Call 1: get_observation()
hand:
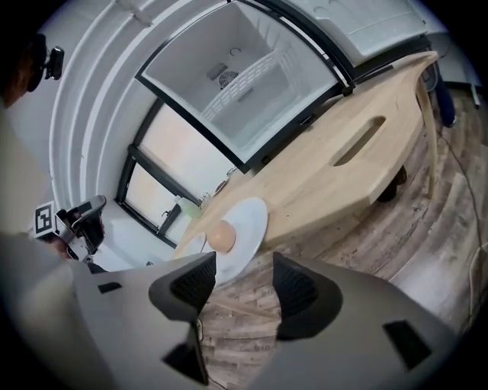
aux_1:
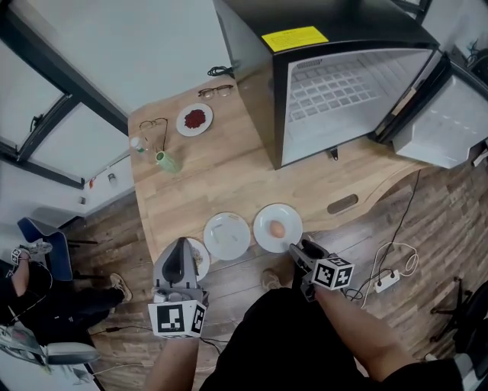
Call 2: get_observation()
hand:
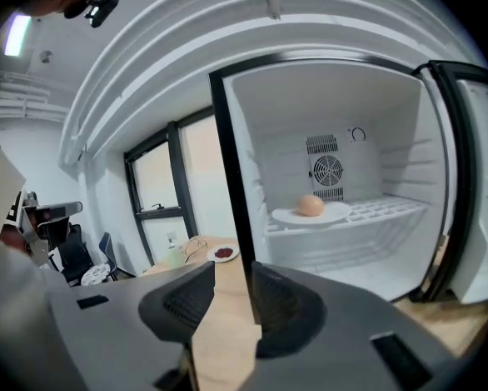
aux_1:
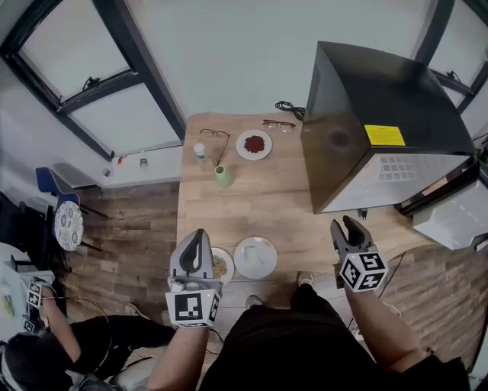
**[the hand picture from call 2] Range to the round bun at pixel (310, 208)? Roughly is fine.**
0.22 metres

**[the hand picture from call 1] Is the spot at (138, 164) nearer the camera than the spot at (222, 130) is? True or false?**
false

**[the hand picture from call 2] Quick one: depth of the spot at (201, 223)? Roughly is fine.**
1.16 metres

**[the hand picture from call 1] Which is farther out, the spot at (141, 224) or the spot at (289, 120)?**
the spot at (141, 224)

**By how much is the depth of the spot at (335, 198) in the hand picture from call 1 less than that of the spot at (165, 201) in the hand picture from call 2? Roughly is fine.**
1.13 metres

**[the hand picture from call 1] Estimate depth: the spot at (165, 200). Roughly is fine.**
1.26 metres

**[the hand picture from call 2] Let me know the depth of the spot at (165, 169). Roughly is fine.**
1.15 metres

